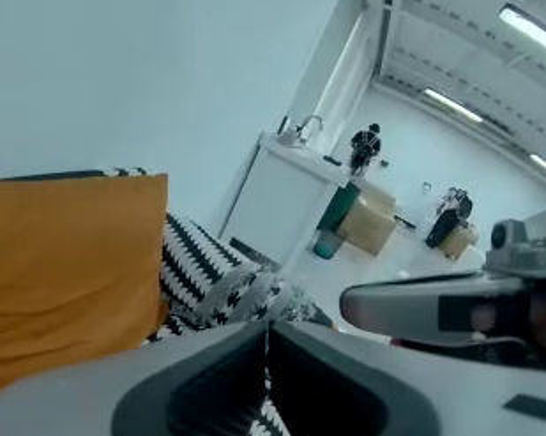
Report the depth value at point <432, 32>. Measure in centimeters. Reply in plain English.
Looking through the camera, point <432, 32> is about 271.2 centimeters away.

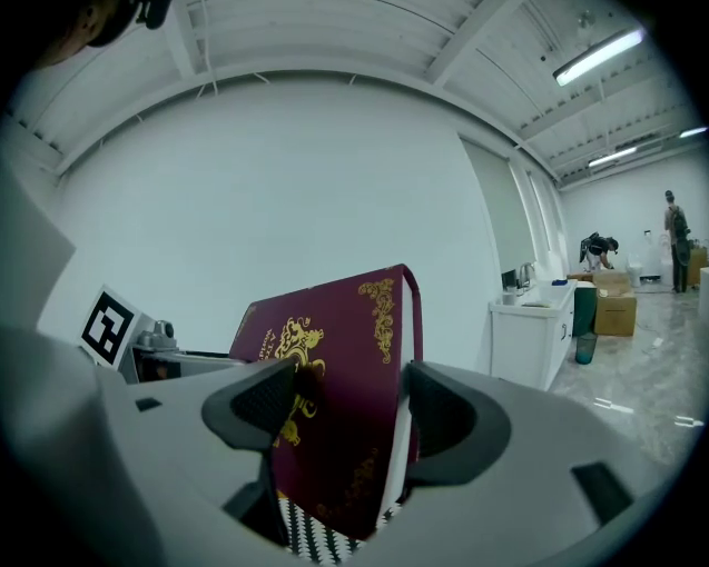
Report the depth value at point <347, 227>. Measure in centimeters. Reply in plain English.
Looking through the camera, point <347, 227> is about 78.4 centimeters away.

